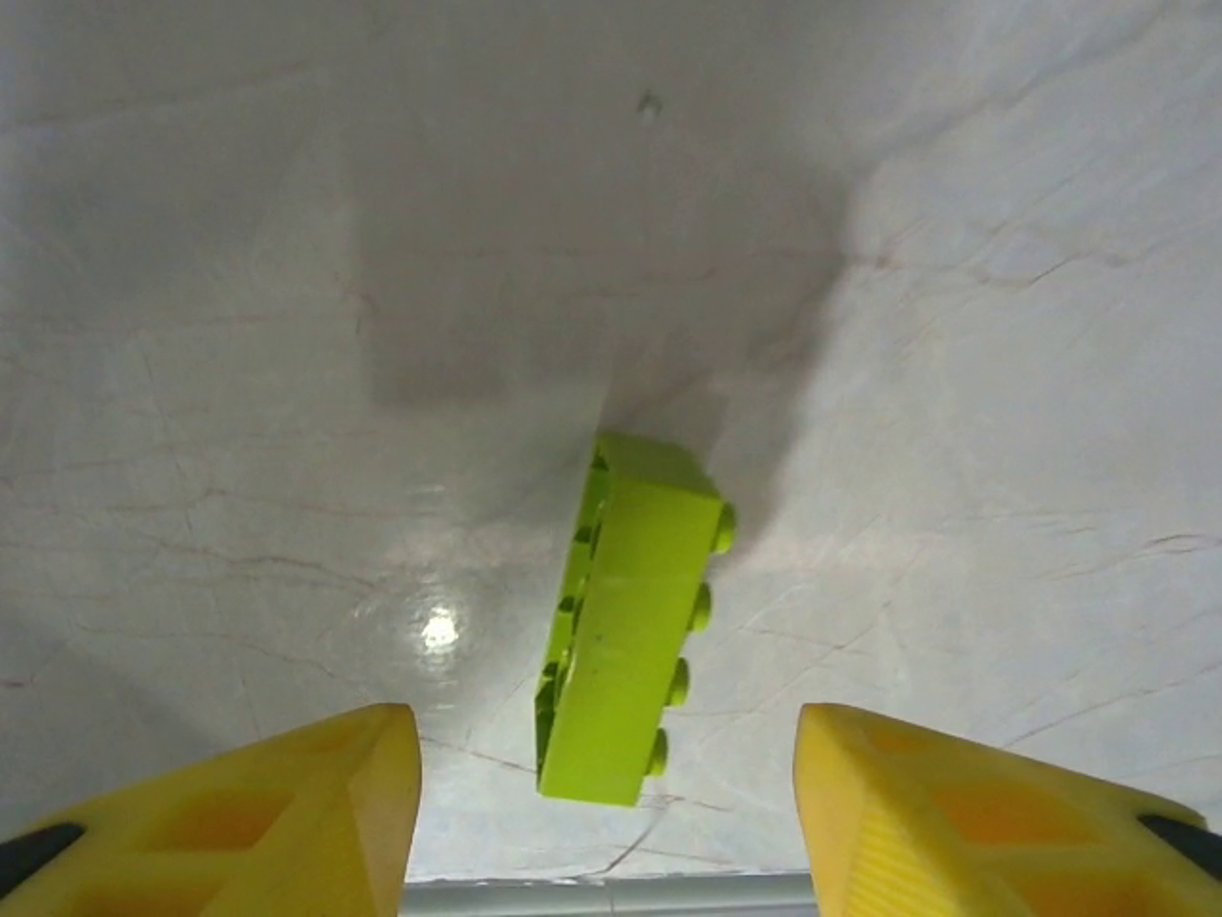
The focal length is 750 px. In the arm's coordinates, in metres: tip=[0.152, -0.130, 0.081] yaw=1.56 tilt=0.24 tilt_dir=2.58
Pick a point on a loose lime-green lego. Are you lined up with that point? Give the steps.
Loose lime-green lego: at (619, 631)
Where the gripper would land: (577, 616)
Gap right in the image ≈ 0.007 m
Gap up in the image ≈ -0.003 m
Image right, in the arm's axes = (cos(yaw), sin(yaw)) = (cos(1.56), sin(1.56)) = (0.011, 1.000)
Image up, in the arm's axes = (-sin(yaw), cos(yaw)) = (-1.000, 0.011)
Move = gap right × image right + gap up × image up = 0.007 × (0.011, 1.000) + (-0.003) × (-1.000, 0.011) = (0.003, 0.007) m
Goal = tip + move = (0.152, -0.130) + (0.003, 0.007) = (0.155, -0.123) m
Length of the move = √(0.003² + 0.007²) = 0.008 m
Lined up (within 0.02 m)? 0.008 < 0.02, so yes
